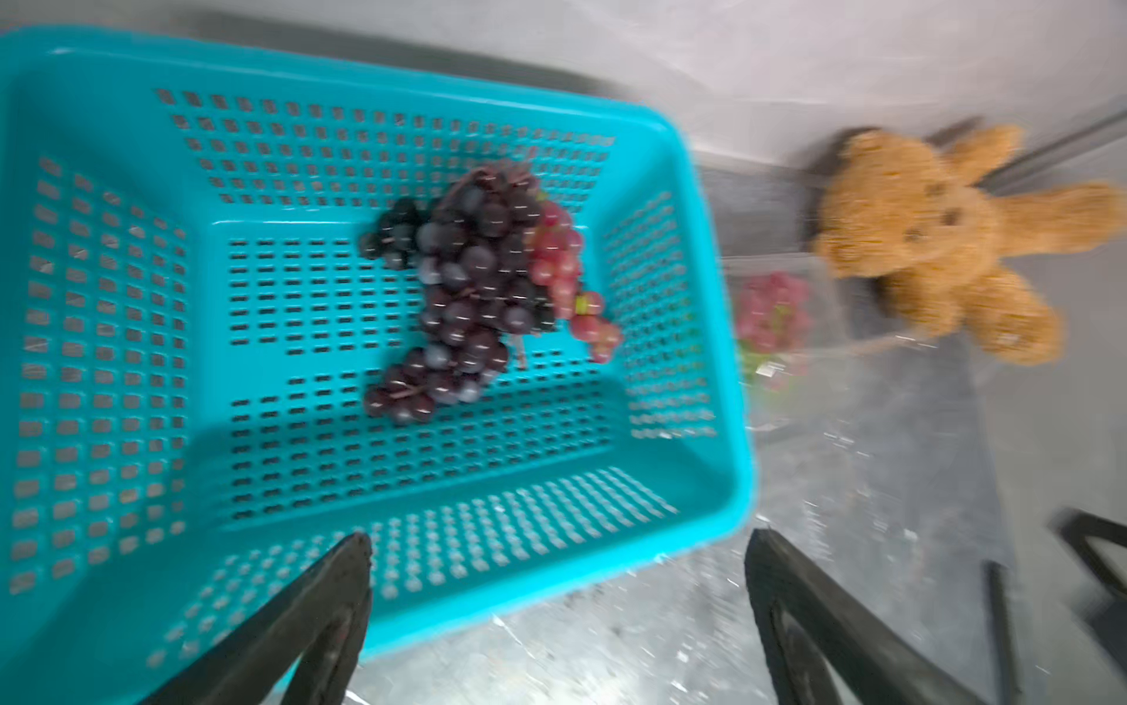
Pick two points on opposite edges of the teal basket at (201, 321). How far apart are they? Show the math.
Real size ≈ 25.7 cm
Edge pixels: (376, 67), (376, 652)
Size in the image = 652 - 67 = 585 px
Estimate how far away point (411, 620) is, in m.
0.165
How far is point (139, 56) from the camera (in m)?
0.171
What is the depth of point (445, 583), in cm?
18.1
